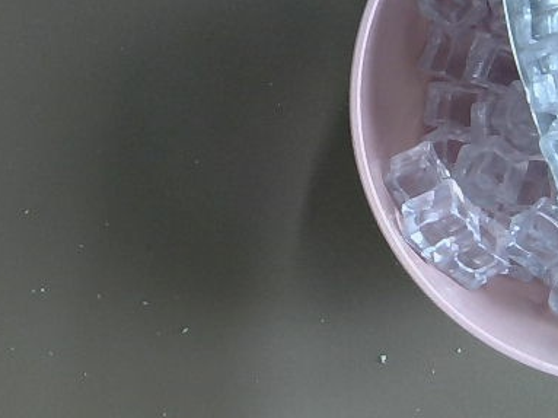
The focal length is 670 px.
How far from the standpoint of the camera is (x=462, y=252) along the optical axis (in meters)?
0.266

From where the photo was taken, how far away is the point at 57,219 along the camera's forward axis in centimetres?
33.6

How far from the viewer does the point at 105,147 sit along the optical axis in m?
0.332

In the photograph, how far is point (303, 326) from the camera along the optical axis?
0.337m

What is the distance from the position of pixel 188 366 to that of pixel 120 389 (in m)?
0.036

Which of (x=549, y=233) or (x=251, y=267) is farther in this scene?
(x=251, y=267)

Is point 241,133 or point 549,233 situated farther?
point 241,133

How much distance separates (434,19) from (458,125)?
48 mm

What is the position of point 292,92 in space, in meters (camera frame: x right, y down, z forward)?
(0.006, -0.057, 0.327)

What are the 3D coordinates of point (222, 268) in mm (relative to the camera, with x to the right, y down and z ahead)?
(-28, 29, 335)

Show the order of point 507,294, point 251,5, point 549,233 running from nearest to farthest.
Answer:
point 549,233
point 507,294
point 251,5

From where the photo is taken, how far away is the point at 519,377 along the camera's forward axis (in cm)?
33.6

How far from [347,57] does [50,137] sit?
5.97 inches

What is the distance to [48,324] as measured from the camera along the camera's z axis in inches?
13.39

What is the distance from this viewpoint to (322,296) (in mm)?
335

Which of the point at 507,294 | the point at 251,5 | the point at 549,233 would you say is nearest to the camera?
the point at 549,233

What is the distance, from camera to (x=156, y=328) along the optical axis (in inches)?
13.35

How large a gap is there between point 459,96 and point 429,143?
0.030m

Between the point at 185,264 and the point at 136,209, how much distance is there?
0.037 metres

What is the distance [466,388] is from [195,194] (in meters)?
0.164

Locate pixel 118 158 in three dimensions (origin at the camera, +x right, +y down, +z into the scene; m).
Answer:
(-0.079, -0.025, 0.332)

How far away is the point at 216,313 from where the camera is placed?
0.337 meters
